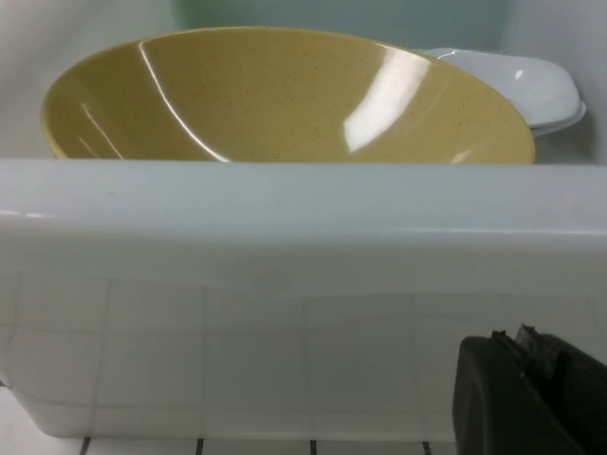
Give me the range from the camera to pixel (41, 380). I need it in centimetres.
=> Approximately 20.4 cm.
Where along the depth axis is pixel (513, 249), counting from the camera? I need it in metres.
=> Approximately 0.130 m.
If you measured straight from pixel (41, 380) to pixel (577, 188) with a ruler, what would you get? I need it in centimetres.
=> Approximately 18.5 cm.
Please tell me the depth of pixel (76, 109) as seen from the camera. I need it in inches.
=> Approximately 10.8 in.
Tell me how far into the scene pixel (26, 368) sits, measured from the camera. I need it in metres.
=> Approximately 0.198 m.
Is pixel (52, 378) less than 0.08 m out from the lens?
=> No.
